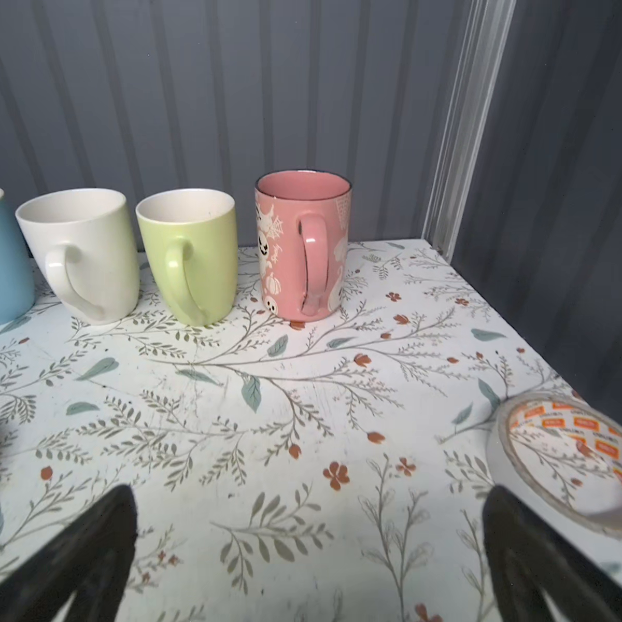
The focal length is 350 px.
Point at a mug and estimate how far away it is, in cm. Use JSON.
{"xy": [75, 225], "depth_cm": 26.5}
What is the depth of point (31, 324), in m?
0.320
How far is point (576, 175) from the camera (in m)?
0.325
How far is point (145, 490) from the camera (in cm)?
20.6
